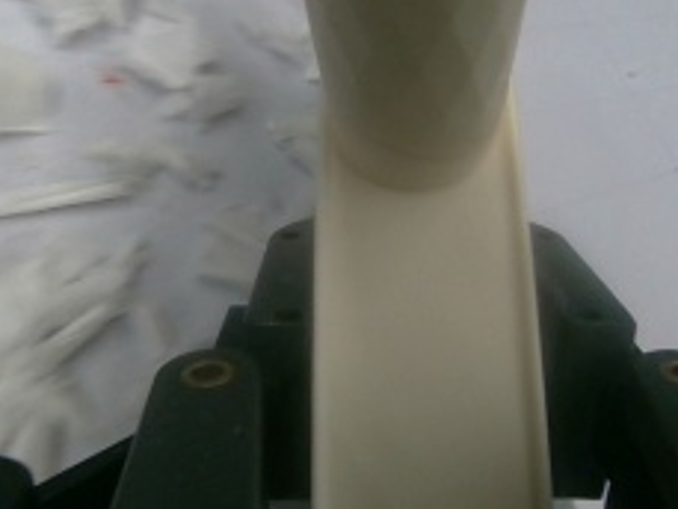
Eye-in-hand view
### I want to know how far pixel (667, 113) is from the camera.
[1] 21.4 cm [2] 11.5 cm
[1] 21.4 cm

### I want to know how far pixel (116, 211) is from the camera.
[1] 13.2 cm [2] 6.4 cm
[1] 13.2 cm

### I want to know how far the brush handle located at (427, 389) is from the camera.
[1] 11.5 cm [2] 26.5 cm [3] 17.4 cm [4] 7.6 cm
[4] 7.6 cm

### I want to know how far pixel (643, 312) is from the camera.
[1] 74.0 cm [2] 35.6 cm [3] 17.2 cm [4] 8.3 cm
[3] 17.2 cm

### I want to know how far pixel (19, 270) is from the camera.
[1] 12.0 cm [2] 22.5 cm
[1] 12.0 cm

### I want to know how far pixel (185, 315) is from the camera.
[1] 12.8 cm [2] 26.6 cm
[1] 12.8 cm

